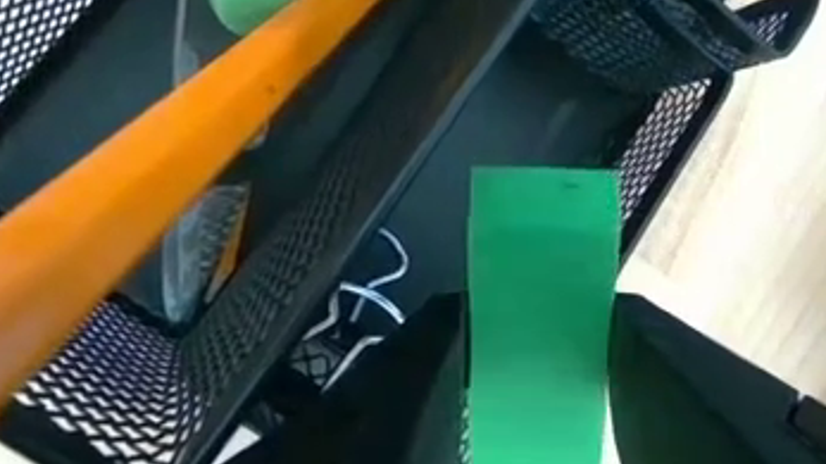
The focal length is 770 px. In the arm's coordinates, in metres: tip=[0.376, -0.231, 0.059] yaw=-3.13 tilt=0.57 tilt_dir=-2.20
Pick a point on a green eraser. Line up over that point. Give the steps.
Green eraser: at (534, 377)
Where the gripper would land: (513, 330)
Error right in the image ≈ 0.000 m
Error up in the image ≈ -0.006 m
Image right, in the arm's axes = (cos(yaw), sin(yaw)) = (cos(-3.13), sin(-3.13)) = (-1.000, -0.012)
Image up, in the arm's axes = (-sin(yaw), cos(yaw)) = (0.012, -1.000)
Move = error right × image right + error up × image up = 0.000 × (-1.000, -0.012) + (-0.006) × (0.012, -1.000) = (0.000, 0.006) m
Target = tip + move = (0.376, -0.231) + (0.000, 0.006) = (0.376, -0.225) m
Length of the move = √(0.000² + 0.006²) = 0.006 m
Already lined up (within 0.02 m)? 0.006 < 0.02, so yes
